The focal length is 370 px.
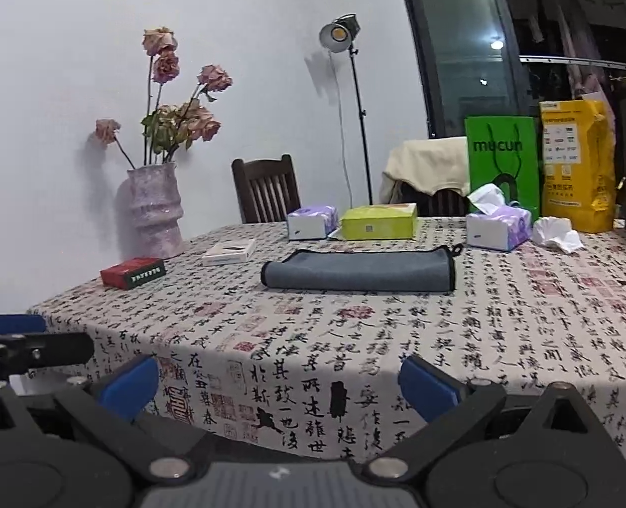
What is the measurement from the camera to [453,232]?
0.843m

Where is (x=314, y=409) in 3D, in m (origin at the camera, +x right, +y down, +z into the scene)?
(0.003, 0.160, 0.363)

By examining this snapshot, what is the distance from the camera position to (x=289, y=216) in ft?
2.981

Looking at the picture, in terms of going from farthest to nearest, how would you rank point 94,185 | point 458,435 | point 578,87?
point 578,87
point 94,185
point 458,435

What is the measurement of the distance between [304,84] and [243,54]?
1.967 ft

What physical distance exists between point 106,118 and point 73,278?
42.2 cm

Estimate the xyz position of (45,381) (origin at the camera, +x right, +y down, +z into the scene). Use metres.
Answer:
(-0.563, 0.269, 0.608)

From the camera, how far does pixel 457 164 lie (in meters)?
1.630

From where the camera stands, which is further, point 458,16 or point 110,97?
point 458,16

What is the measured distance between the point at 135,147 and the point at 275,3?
1.288 m

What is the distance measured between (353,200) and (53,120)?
69.14 inches

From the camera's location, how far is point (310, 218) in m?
0.895

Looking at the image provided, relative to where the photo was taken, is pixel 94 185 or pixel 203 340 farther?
pixel 94 185

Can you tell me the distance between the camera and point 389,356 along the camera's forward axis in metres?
0.352

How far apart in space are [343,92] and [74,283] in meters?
1.848

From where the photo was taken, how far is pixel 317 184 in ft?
6.614

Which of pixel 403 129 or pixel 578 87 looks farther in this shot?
pixel 578 87

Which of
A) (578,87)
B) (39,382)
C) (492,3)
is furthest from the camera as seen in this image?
(578,87)

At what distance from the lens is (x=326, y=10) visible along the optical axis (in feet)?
6.705

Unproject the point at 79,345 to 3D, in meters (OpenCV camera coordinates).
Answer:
(-0.132, 0.051, 0.178)

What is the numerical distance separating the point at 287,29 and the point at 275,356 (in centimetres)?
193.3

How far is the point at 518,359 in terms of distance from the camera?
12.17 inches

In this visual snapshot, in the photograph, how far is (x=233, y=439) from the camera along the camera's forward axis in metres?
0.426
